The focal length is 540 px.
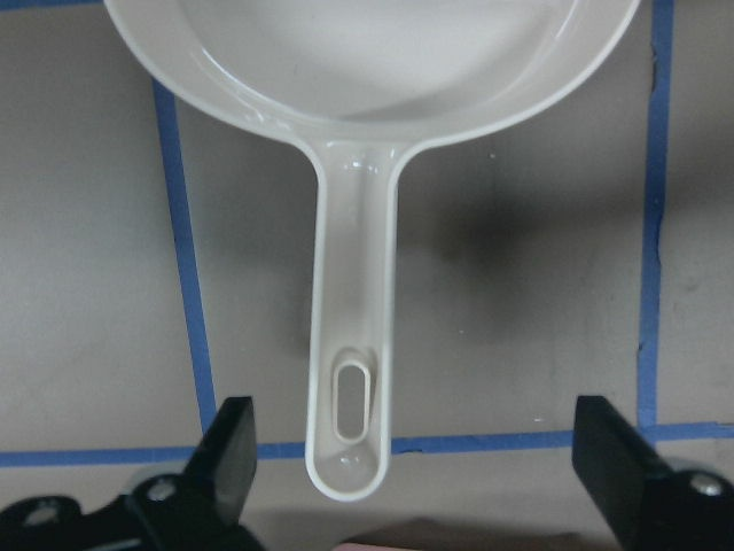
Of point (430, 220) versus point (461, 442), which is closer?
point (430, 220)

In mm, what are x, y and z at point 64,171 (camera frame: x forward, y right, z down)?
(271, -158, -52)

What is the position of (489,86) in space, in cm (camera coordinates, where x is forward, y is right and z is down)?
(25.4, 5.3, -8.9)

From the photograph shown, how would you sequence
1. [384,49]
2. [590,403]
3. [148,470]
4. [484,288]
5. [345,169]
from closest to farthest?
1. [590,403]
2. [345,169]
3. [384,49]
4. [484,288]
5. [148,470]

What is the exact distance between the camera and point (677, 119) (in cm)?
25.7

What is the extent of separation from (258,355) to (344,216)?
108 mm

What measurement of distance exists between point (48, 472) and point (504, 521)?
0.854 ft

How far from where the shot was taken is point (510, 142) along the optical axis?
0.858 feet

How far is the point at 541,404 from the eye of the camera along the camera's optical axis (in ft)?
0.94

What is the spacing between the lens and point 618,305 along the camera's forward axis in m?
0.28

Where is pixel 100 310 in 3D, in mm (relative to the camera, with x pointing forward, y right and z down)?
(285, -147, 19)

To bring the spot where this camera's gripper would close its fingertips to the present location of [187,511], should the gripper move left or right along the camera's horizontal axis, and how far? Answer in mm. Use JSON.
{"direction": "left", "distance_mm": 44}

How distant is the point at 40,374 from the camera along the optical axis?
0.29 meters

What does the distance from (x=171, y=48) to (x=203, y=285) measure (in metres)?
0.11

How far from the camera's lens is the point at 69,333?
288mm

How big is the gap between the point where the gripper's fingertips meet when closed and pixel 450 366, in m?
0.13

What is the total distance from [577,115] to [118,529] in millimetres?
249

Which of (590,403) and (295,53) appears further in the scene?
(295,53)

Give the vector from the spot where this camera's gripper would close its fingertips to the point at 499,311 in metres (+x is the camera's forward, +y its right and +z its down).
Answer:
(0.119, 0.052, -0.019)

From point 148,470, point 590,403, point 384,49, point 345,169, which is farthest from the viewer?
point 148,470

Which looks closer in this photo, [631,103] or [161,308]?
[631,103]

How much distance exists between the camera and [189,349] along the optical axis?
28.8 centimetres

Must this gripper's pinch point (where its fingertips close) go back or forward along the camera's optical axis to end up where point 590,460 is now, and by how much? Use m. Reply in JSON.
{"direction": "back", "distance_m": 0.026}

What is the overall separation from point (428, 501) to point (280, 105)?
0.23 m

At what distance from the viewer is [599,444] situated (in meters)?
0.13

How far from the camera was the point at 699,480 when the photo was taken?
0.10 m

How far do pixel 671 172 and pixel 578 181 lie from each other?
0.04 meters
